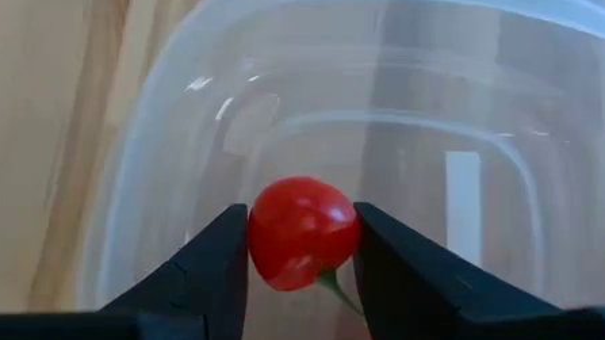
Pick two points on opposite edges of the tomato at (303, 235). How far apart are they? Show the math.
Physical size: about 2.5 cm
Endpoints: (296, 176), (309, 284)
Size in pixels = sqrt((309 - 296)^2 + (284 - 176)^2) = 109 px
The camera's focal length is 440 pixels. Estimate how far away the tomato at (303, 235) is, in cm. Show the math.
Depth = focal length * physical size / size in pixels = 440 * 2.5 / 109 = 10.1 cm
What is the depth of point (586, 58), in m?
0.16
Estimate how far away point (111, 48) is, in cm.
14.5
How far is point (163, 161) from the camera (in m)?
0.14
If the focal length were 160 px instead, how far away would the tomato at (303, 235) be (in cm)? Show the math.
Depth = focal length * physical size / size in pixels = 160 * 2.5 / 109 = 3.7 cm
